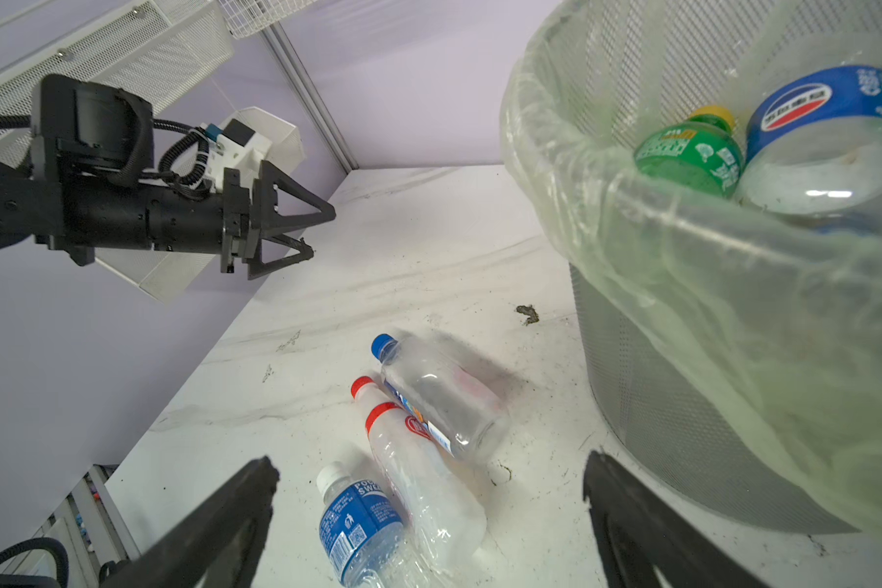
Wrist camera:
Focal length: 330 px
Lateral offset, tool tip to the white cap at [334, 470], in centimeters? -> left 9.1
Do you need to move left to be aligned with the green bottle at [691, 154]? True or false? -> false
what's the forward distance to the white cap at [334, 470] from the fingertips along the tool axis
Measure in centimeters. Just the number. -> 15.2
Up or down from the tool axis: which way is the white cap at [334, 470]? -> down
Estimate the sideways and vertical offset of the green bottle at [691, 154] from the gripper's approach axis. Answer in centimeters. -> right 14.8 / up 6.7
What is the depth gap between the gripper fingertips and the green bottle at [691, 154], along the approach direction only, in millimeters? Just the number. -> 135
